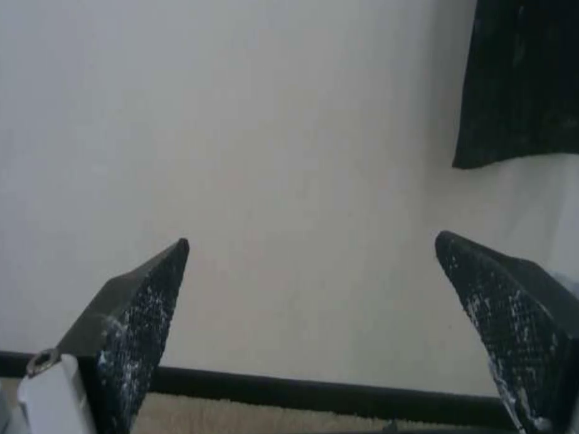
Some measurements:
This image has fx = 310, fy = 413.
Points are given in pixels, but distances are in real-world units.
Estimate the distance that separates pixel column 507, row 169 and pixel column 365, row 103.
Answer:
Pixel column 507, row 169 and pixel column 365, row 103 sit about 0.237 metres from each other.
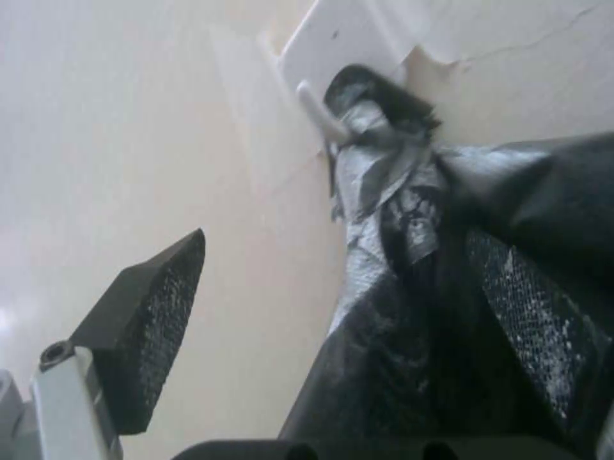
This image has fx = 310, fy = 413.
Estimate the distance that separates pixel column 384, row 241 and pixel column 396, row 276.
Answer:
Pixel column 384, row 241 and pixel column 396, row 276 sit about 0.012 metres from each other.
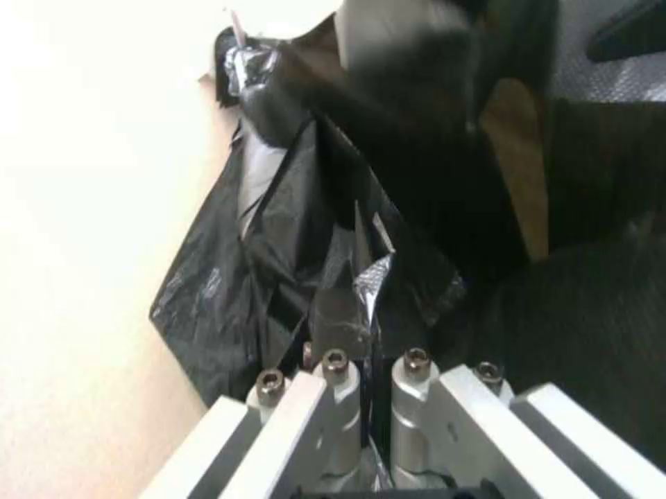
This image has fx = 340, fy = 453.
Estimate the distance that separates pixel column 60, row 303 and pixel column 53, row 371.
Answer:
Pixel column 60, row 303 and pixel column 53, row 371 sit about 0.031 metres from each other.
